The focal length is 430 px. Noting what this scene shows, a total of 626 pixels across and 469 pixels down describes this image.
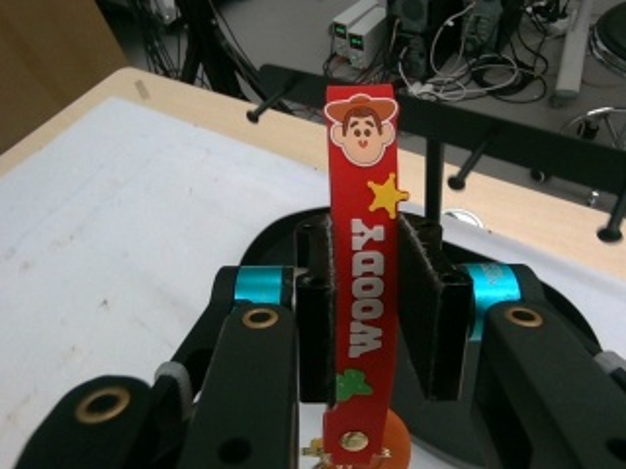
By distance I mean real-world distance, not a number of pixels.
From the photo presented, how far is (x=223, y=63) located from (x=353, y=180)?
1.537 m

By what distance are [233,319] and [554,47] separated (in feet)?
6.303

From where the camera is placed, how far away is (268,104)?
26.6cm

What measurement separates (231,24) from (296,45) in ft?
1.544

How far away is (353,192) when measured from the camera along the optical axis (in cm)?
10.6

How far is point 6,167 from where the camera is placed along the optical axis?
624 millimetres

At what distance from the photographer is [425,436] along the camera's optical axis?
0.930 feet

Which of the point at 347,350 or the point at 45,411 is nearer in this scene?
the point at 347,350

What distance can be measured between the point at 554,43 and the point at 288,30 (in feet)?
3.829

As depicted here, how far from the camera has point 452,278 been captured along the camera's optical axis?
7.7cm

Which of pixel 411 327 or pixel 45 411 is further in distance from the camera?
pixel 45 411

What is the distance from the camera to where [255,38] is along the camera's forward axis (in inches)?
81.19

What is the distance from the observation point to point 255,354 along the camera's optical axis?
61 millimetres

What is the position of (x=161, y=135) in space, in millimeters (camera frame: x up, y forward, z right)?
(134, 578, -205)

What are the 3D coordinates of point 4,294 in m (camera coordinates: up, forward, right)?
(-0.064, 0.455, -0.328)

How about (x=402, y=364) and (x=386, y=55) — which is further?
(x=386, y=55)

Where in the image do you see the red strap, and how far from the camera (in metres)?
(360,264), 0.110 metres

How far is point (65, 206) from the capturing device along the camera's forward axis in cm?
52.5

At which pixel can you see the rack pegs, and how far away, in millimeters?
(591, 167), 189 millimeters
